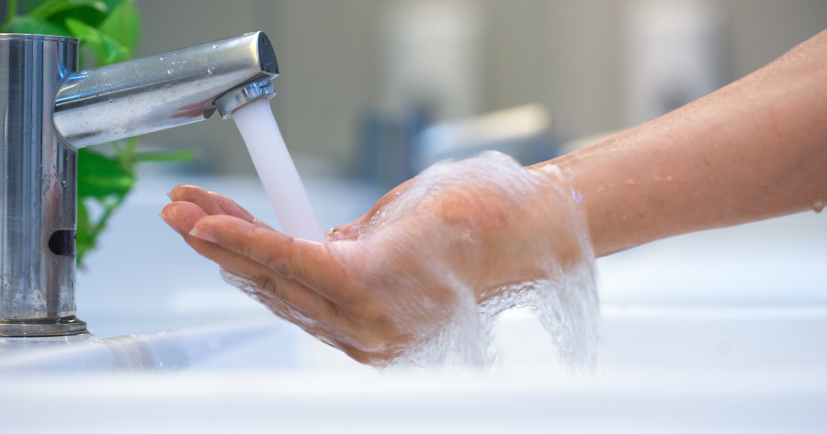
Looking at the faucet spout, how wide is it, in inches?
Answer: 1.3 inches
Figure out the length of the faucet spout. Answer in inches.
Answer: 4.1 inches
